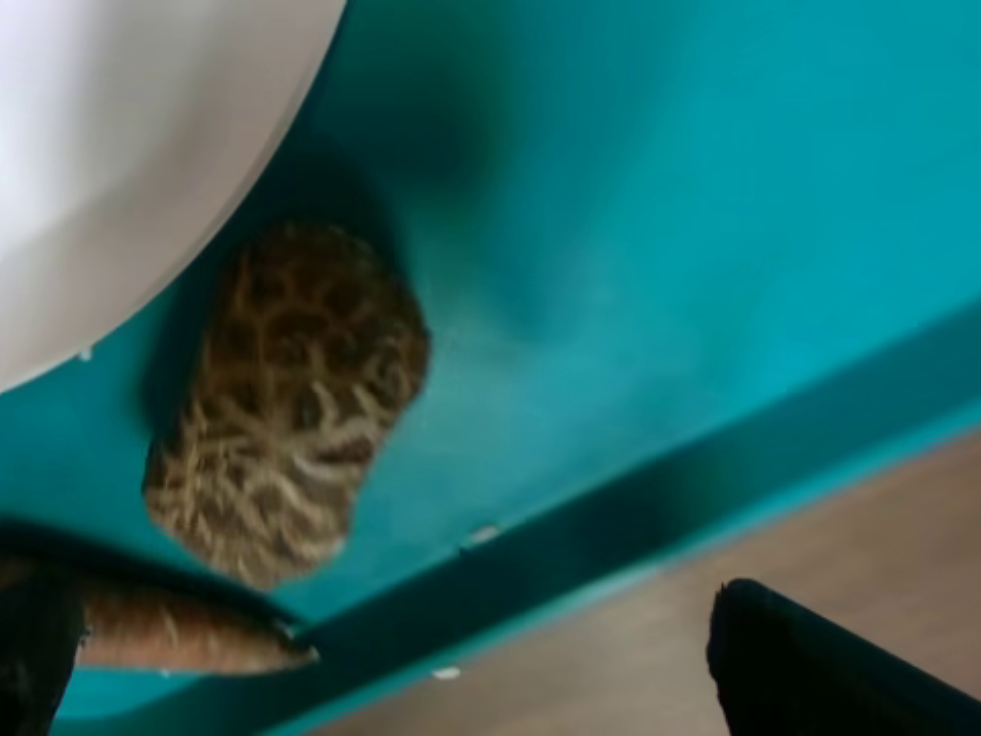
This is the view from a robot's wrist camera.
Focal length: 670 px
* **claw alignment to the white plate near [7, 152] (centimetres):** 5.6 left, then 5.8 up
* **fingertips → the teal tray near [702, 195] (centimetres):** 8.6
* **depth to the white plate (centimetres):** 9.7
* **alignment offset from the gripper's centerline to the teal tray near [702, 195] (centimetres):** 5.4 right, then 4.9 up
